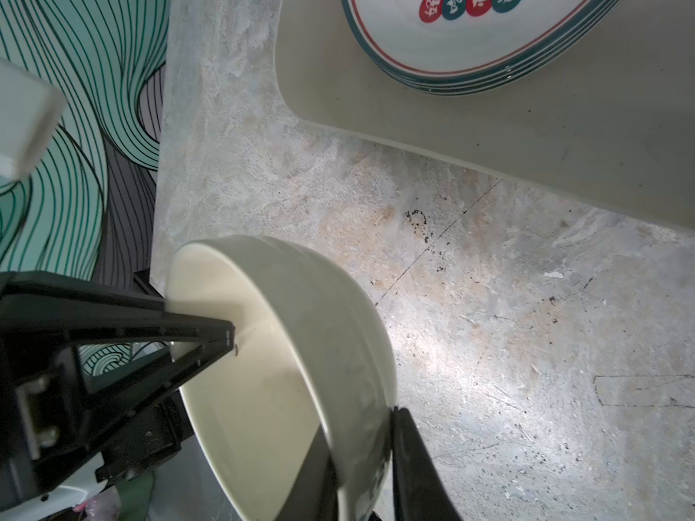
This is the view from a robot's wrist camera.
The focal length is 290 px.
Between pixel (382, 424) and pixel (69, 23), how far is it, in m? I'd say 0.617 meters.
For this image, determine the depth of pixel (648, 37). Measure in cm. About 15.2 centimeters from the camera.
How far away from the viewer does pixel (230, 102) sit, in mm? About 383 millimeters from the camera.
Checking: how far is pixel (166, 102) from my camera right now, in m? Around 0.476 meters.
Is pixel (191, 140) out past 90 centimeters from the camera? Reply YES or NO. NO.
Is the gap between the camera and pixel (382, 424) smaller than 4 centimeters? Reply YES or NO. NO.
